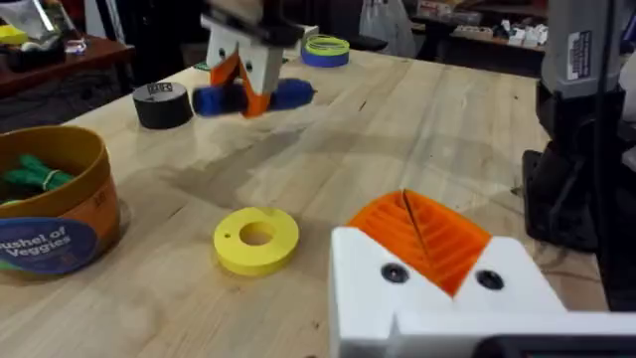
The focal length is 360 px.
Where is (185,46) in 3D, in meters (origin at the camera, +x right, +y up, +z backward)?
(-0.753, 0.790, -2.098)

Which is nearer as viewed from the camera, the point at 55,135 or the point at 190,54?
the point at 55,135

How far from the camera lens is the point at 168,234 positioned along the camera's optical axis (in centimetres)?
39.8

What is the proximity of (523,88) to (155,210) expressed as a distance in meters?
0.77

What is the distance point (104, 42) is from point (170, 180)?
3.799 ft

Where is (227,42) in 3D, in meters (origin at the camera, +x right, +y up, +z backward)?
(-0.100, 0.160, -0.412)

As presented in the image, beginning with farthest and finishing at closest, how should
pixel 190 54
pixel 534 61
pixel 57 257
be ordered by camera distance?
pixel 190 54
pixel 534 61
pixel 57 257

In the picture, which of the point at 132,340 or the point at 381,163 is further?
the point at 381,163

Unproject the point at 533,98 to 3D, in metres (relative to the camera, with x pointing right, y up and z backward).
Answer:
(0.445, 0.171, -0.739)

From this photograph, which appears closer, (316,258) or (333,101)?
(316,258)

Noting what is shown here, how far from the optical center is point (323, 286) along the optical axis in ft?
1.14

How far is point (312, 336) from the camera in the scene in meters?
0.30

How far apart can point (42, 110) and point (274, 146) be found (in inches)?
110.68

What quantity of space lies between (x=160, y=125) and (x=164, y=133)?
0.02 meters

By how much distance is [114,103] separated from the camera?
663 millimetres

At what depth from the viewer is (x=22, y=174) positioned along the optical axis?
0.37 m

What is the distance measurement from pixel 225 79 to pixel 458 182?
334 millimetres

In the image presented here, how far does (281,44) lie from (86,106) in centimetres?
284.2

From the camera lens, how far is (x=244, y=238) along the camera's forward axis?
15.32 inches

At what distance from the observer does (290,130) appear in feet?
1.96

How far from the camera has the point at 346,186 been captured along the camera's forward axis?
1.567 feet

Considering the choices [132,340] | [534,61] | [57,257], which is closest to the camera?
[132,340]

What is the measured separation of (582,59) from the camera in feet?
1.11
